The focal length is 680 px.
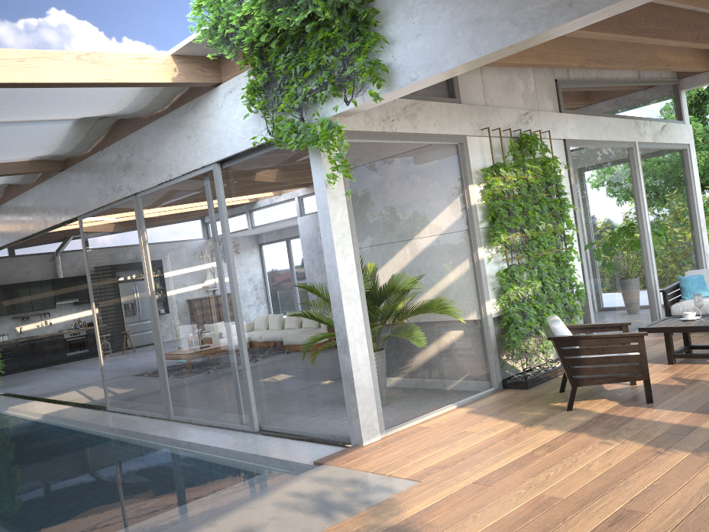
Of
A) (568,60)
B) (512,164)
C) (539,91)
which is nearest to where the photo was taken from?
(512,164)

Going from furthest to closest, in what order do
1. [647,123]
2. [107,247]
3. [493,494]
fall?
[647,123], [107,247], [493,494]

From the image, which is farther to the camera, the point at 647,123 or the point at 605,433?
the point at 647,123

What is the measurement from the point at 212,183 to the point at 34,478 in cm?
333

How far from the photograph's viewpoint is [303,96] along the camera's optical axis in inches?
213

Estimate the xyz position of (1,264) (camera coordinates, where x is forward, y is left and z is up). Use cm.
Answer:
(1795, 930, 3)

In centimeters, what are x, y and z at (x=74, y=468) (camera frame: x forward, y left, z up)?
(668, 275, -199)

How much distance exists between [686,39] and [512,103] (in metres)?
2.10

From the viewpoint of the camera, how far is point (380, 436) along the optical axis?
5.78 m

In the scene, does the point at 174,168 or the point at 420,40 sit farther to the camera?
the point at 174,168

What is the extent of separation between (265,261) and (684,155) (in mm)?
7820

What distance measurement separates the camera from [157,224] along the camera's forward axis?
25.7 ft

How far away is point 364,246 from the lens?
5915mm

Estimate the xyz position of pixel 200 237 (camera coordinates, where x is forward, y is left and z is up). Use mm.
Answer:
(7164, 1622, 302)

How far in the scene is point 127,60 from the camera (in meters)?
5.93

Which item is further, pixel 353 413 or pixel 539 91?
pixel 539 91

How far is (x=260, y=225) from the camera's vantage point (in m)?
6.50

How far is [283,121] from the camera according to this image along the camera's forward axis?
574 cm

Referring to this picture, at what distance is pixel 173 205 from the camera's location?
750cm

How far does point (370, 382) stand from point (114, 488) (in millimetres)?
2353

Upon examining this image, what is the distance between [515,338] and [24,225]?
8.32 meters

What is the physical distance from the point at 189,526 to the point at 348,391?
1.78 m

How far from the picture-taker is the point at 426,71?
4695 mm
